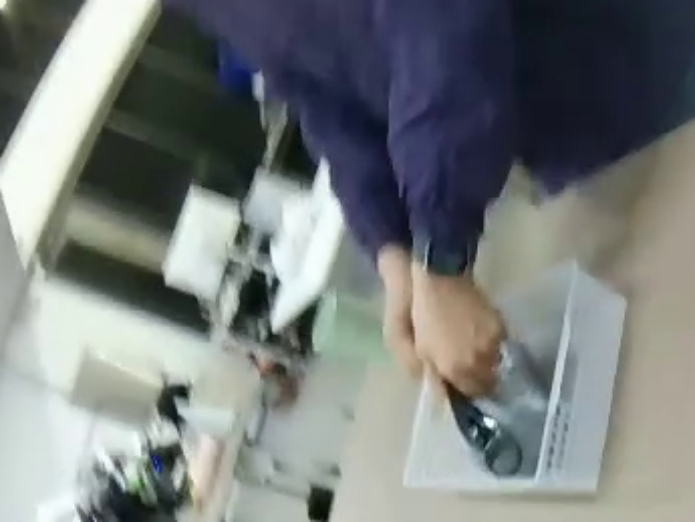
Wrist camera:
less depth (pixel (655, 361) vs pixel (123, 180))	pixel (655, 361)
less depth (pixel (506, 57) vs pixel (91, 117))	pixel (506, 57)
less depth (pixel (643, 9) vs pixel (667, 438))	pixel (667, 438)
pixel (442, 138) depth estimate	0.619 meters
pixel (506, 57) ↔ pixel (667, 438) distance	0.371 meters
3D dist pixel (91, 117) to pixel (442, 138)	4.861 meters
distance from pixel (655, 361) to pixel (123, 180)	4.980 meters
